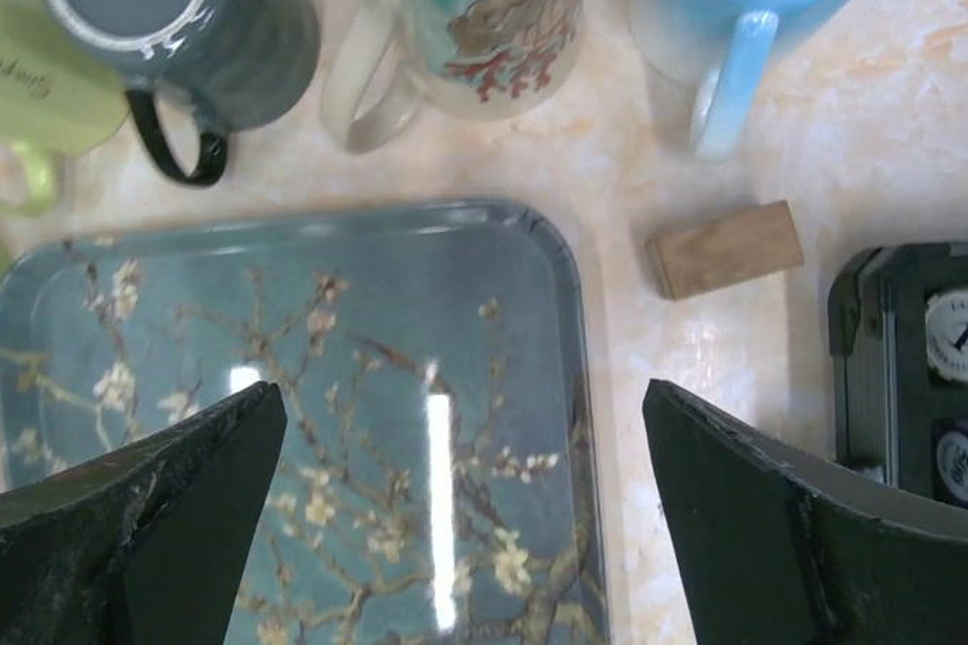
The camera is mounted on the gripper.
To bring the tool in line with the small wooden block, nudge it right.
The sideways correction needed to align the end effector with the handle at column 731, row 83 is 10.2 centimeters to the right.
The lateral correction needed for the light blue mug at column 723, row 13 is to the right.
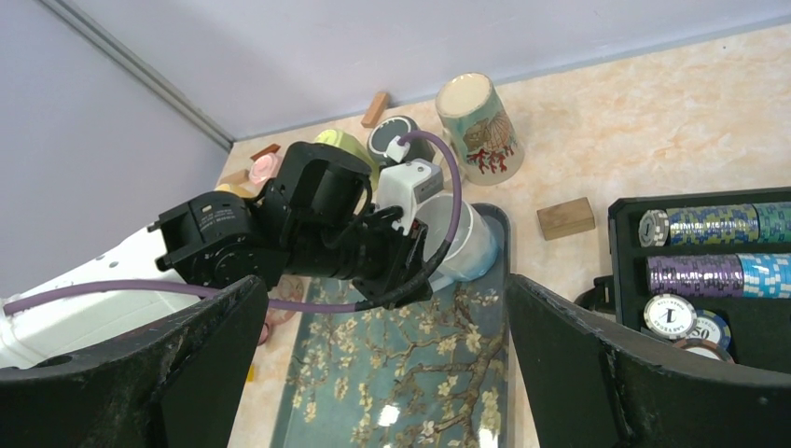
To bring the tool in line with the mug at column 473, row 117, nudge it right.
